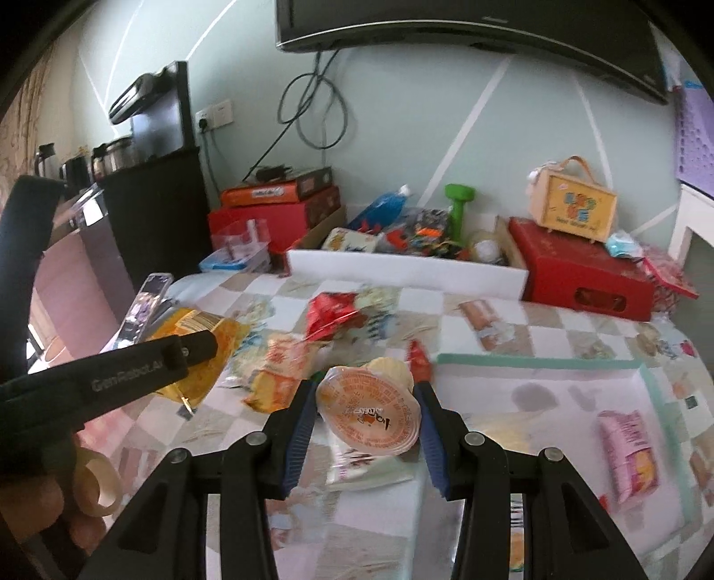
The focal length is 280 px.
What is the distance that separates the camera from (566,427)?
7.94 inches

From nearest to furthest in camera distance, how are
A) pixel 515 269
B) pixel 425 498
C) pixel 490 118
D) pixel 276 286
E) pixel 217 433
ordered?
pixel 425 498 → pixel 217 433 → pixel 515 269 → pixel 276 286 → pixel 490 118

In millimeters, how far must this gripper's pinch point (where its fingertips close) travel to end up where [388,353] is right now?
185

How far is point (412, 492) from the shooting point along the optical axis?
0.604ft

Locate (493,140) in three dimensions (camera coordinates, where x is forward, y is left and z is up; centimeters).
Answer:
(50.5, -31.6, 41.8)

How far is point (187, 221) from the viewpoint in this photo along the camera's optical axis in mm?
577

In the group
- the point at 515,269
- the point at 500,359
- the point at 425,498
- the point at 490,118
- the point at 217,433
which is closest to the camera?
the point at 425,498

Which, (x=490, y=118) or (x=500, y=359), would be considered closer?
(x=500, y=359)

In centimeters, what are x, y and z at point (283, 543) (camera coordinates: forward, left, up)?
(14.9, 6.0, -17.5)

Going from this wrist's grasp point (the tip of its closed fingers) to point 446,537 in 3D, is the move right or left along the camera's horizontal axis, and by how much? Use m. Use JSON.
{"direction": "right", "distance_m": 0.061}

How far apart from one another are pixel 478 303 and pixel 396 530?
0.309m

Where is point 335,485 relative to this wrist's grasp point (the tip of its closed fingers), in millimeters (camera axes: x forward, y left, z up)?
(58, 22, -98)

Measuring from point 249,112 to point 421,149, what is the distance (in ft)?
1.706

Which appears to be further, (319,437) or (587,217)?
(587,217)

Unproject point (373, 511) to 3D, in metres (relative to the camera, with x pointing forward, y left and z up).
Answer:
(0.173, -0.009, -0.152)

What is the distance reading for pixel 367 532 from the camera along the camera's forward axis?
0.520 feet

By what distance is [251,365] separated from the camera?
10.92 inches

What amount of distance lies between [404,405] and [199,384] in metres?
0.123

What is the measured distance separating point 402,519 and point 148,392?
19.1 centimetres

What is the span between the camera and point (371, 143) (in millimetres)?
602

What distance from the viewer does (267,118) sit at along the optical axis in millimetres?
607

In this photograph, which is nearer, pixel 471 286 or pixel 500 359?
pixel 500 359

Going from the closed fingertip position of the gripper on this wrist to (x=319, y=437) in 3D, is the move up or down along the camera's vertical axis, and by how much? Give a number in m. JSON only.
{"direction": "down", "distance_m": 0.075}

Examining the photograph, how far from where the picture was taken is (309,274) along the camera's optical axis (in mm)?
483

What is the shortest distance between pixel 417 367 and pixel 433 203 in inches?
21.73

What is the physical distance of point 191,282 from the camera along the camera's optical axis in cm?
49.5

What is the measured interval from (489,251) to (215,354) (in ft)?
1.506
